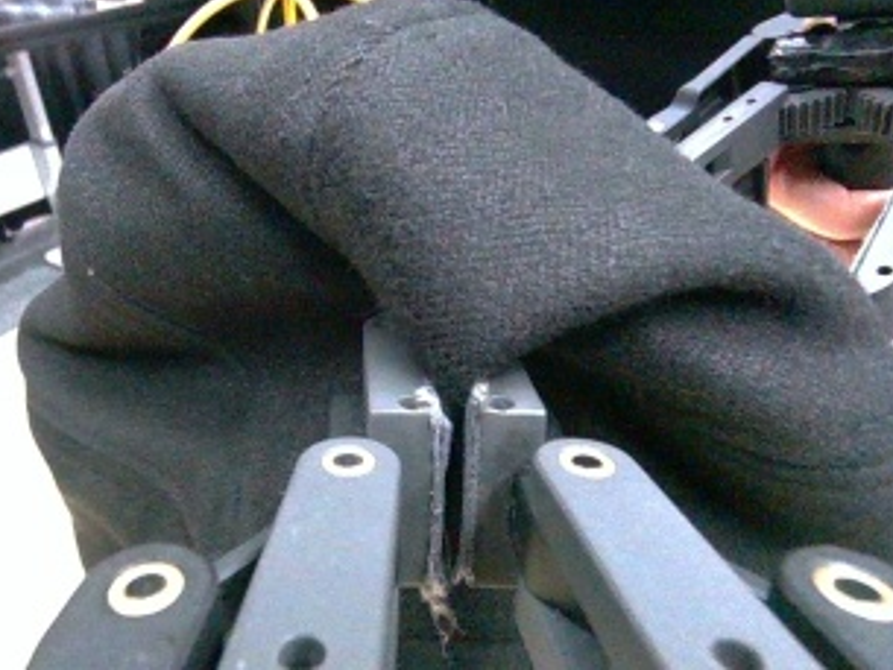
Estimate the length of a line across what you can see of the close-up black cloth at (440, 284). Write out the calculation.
Physical span ≈ 13.4 cm
Edges: (67, 275), (863, 295)
Span in the image = √((863 − 67)² + (295 − 275)²) = 796 px
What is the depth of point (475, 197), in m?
0.084
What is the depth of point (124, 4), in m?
1.244
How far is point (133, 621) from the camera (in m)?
0.053
